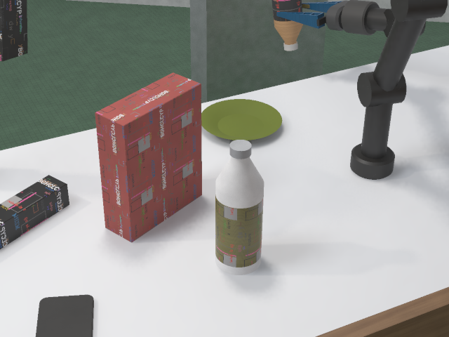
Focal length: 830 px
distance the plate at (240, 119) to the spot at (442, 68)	50 centimeters
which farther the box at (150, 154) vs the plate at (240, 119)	the plate
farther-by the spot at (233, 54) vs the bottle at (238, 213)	166 centimeters
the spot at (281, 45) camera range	289 centimeters
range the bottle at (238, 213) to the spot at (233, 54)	172 centimeters
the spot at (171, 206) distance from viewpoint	133 centimeters
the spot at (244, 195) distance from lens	114 centimeters
